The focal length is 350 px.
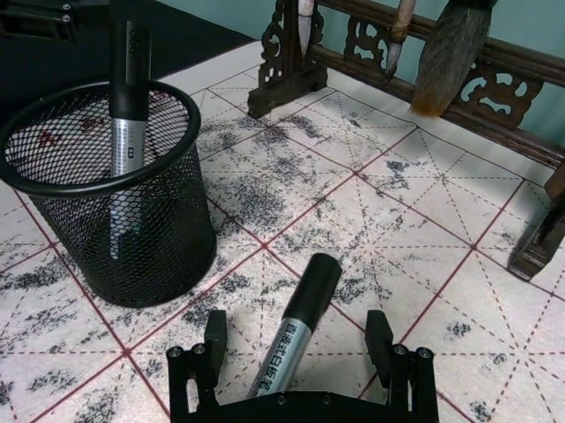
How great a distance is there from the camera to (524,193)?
266 mm

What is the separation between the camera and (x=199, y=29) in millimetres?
463

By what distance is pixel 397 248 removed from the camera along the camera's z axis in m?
0.229

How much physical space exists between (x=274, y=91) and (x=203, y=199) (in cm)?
17.4

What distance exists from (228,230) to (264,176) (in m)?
0.059

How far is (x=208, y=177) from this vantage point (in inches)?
10.71

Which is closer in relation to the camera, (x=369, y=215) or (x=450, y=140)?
(x=369, y=215)

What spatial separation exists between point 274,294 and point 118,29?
158 millimetres

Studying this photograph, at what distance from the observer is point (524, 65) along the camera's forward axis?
0.644 feet

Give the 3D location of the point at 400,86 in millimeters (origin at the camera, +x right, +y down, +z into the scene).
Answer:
(88, -95, 261)

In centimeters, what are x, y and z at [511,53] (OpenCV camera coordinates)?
(13.1, -9.2, 19.8)

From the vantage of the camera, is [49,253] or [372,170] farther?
[372,170]

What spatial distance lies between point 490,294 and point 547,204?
0.349ft

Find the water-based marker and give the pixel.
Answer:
(297, 319)

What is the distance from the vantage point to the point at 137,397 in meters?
0.166

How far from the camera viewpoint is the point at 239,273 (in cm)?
21.5

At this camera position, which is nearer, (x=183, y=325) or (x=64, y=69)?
(x=183, y=325)

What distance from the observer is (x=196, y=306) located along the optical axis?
0.200 metres
